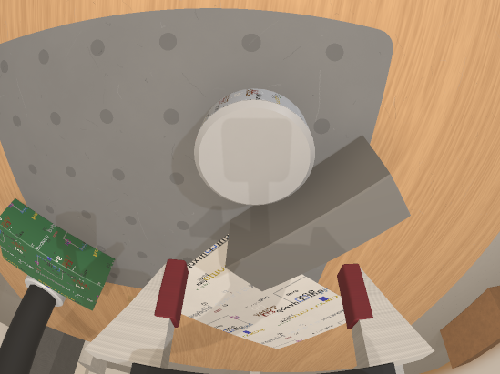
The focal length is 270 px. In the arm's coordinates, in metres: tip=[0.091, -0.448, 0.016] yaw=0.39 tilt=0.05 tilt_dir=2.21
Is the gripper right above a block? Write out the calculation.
Block: at (316, 218)
Spot straight below the gripper: (262, 167)
Offset right in the picture ≈ 0.039 m
Offset up in the picture ≈ -0.025 m
Picture right, in the arm's axes = (cos(yaw), sin(yaw)) = (cos(0.39), sin(0.39)) = (0.925, 0.380)
Picture up, in the arm's axes = (-sin(yaw), cos(yaw)) = (-0.380, 0.925)
Move = offset right × picture right + offset up × picture up = 0.039 × (0.925, 0.380) + (-0.025) × (-0.380, 0.925) = (0.046, -0.008) m
New position = tip + move = (0.091, -0.448) + (0.046, -0.008) = (0.137, -0.456) m
Length of the move = √(0.046² + (-0.008)²) = 0.047 m
Lined up (within 0.02 m)? 0.047 ≥ 0.02, so no
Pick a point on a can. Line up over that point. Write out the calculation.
Can: at (254, 147)
Spot straight below the gripper: (262, 167)
Offset right in the picture ≈ -0.007 m
Offset up in the picture ≈ 0.015 m
Picture right, in the arm's axes = (cos(yaw), sin(yaw)) = (cos(0.39), sin(0.39)) = (0.925, 0.380)
Picture up, in the arm's axes = (-sin(yaw), cos(yaw)) = (-0.380, 0.925)
Move = offset right × picture right + offset up × picture up = -0.007 × (0.925, 0.380) + 0.015 × (-0.380, 0.925) = (-0.012, 0.011) m
New position = tip + move = (0.091, -0.448) + (-0.012, 0.011) = (0.079, -0.437) m
Length of the move = √((-0.012)² + 0.011²) = 0.016 m
Lined up to begin with (within 0.02 m)? 0.016 < 0.02, so yes
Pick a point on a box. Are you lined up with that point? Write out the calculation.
Box: at (52, 255)
Spot straight below the gripper: (262, 167)
Offset right in the picture ≈ -0.241 m
Offset up in the picture ≈ -0.130 m
Picture right, in the arm's axes = (cos(yaw), sin(yaw)) = (cos(0.39), sin(0.39)) = (0.925, 0.380)
Picture up, in the arm's axes = (-sin(yaw), cos(yaw)) = (-0.380, 0.925)
Move = offset right × picture right + offset up × picture up = -0.241 × (0.925, 0.380) + (-0.130) × (-0.380, 0.925) = (-0.174, -0.212) m
New position = tip + move = (0.091, -0.448) + (-0.174, -0.212) = (-0.083, -0.660) m
Length of the move = √((-0.174)² + (-0.212)²) = 0.274 m
Lined up (within 0.02 m)? 0.274 ≥ 0.02, so no
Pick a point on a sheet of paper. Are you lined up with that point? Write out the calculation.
Sheet of paper: at (254, 308)
Spot straight below the gripper: (262, 167)
Offset right in the picture ≈ 0.009 m, after correcting for the viewing angle (in raw pixels, the point is left of the landing spot)
Offset up in the picture ≈ -0.267 m
Picture right, in the arm's axes = (cos(yaw), sin(yaw)) = (cos(0.39), sin(0.39)) = (0.925, 0.380)
Picture up, in the arm's axes = (-sin(yaw), cos(yaw)) = (-0.380, 0.925)
Move = offset right × picture right + offset up × picture up = 0.009 × (0.925, 0.380) + (-0.267) × (-0.380, 0.925) = (0.110, -0.244) m
New position = tip + move = (0.091, -0.448) + (0.110, -0.244) = (0.201, -0.692) m
Length of the move = √(0.110² + (-0.244)²) = 0.268 m
Lined up (within 0.02 m)? 0.268 ≥ 0.02, so no
